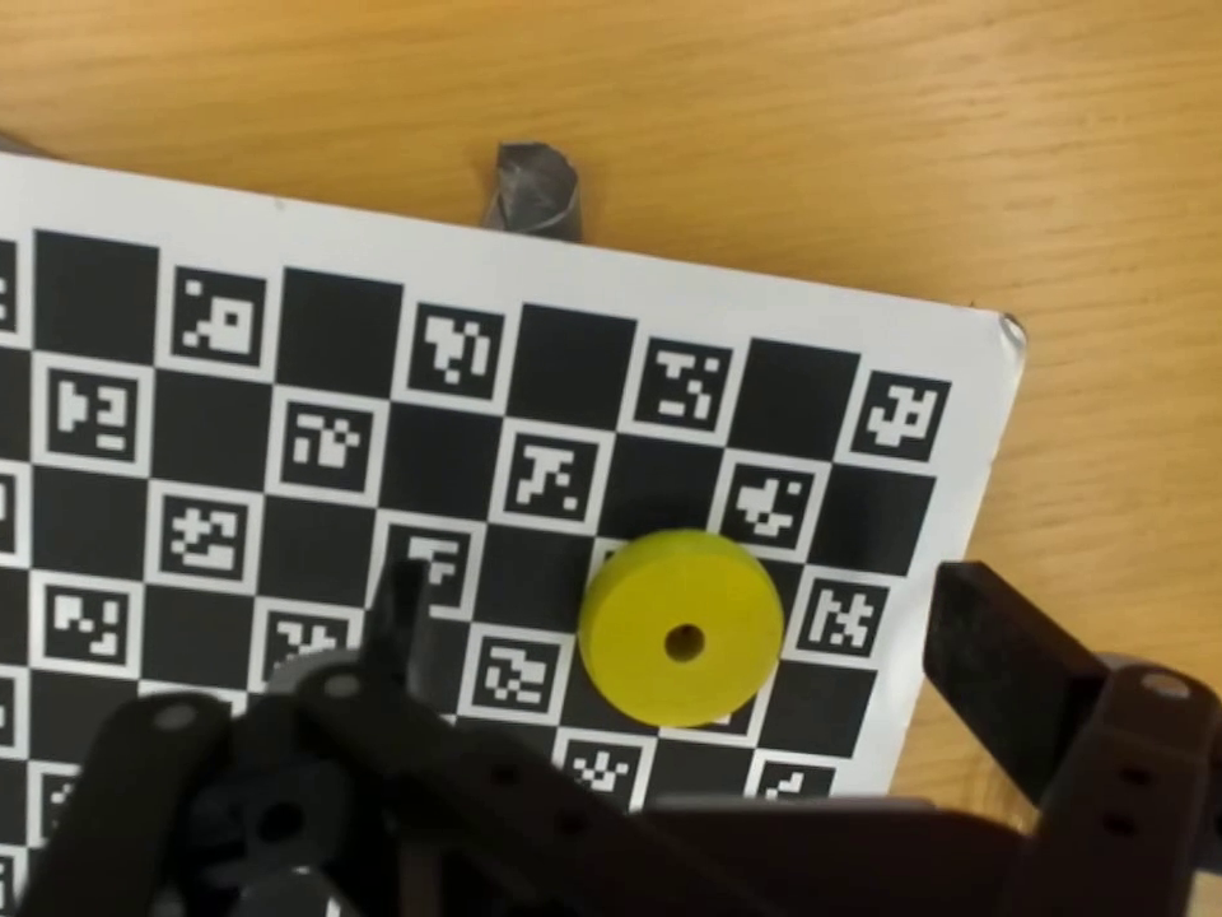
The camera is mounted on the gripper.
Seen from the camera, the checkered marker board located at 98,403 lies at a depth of one hundred sixty millimetres.
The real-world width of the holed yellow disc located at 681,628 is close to thirty-six millimetres.
